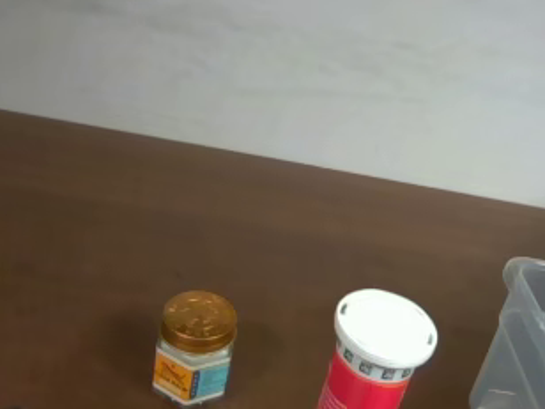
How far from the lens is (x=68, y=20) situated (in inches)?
22.64

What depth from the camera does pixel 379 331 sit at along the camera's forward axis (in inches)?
6.88

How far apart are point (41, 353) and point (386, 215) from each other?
0.35 metres

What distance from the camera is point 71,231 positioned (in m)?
0.45

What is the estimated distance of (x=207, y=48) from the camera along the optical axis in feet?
1.92

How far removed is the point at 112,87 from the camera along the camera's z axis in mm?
604

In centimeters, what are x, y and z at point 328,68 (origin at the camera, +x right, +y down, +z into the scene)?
(5.8, -13.9, 59.1)

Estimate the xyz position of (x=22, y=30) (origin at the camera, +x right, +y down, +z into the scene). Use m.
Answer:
(-0.239, -0.166, 0.580)

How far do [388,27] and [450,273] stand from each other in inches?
9.93

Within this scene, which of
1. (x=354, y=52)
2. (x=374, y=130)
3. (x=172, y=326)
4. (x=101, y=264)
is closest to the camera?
(x=172, y=326)

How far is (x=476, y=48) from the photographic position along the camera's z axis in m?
0.58

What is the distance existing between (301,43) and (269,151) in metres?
0.12

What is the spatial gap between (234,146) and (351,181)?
0.434ft

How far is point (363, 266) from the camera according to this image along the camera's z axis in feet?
1.56

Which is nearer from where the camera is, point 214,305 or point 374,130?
point 214,305

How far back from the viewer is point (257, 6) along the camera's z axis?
566 millimetres

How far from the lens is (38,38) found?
0.58 meters

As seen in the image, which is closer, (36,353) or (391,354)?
(391,354)

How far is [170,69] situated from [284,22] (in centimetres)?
12.4

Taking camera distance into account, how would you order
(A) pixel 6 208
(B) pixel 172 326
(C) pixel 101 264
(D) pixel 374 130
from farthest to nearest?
(D) pixel 374 130 > (A) pixel 6 208 > (C) pixel 101 264 > (B) pixel 172 326

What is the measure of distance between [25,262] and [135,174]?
0.16 meters

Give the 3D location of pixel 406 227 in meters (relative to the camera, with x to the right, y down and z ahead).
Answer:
(0.131, 0.023, 0.552)

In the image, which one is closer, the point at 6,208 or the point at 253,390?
the point at 253,390
